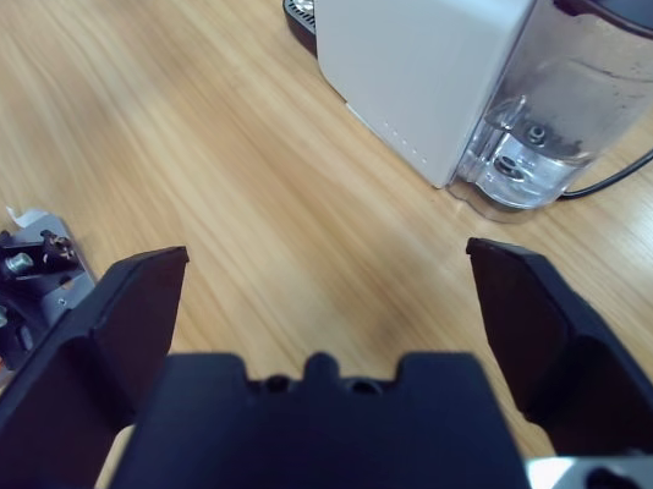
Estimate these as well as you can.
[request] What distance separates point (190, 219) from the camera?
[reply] 31.0 centimeters.
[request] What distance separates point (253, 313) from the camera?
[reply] 27.3 centimeters.
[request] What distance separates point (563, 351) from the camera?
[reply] 7.4 centimeters.
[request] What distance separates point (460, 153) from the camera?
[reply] 26.6 centimeters.
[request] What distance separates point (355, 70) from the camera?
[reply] 31.1 centimeters.
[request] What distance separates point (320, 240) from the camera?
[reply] 29.7 centimeters.
